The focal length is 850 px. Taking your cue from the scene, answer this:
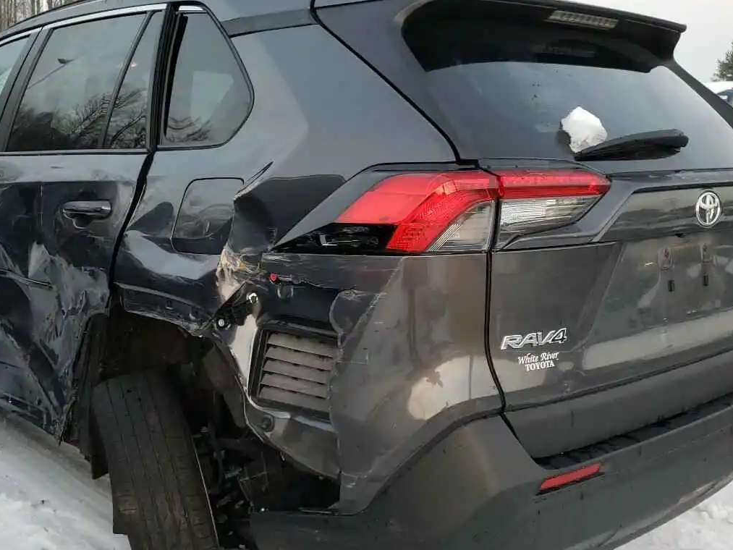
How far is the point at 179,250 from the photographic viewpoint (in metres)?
2.28

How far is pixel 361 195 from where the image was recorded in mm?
1872

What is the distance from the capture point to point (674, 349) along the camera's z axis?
2205 mm

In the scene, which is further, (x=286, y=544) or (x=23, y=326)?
(x=23, y=326)

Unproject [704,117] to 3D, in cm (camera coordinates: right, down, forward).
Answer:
(102, -47, 262)

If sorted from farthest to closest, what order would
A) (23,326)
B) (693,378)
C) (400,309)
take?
1. (23,326)
2. (693,378)
3. (400,309)

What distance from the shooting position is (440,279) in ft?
5.99

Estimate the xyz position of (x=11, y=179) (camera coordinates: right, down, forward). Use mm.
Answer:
(-1290, -345, 3060)

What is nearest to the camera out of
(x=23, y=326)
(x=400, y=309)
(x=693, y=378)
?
(x=400, y=309)

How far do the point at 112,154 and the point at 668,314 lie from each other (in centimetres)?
171

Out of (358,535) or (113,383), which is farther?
(113,383)

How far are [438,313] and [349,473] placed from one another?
429mm

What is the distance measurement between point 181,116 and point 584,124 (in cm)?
116

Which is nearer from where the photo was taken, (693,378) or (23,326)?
(693,378)

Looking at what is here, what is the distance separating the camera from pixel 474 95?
2048 mm

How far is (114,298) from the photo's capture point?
252 cm

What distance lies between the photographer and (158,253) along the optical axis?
236 cm

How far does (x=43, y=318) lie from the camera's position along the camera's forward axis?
2.88 metres

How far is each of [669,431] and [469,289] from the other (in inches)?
28.2

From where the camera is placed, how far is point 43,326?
2.89 m

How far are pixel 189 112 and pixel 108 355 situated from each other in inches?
31.4

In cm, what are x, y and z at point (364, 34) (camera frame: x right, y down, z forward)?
(-1, -59, 210)

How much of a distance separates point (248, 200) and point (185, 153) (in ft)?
1.34
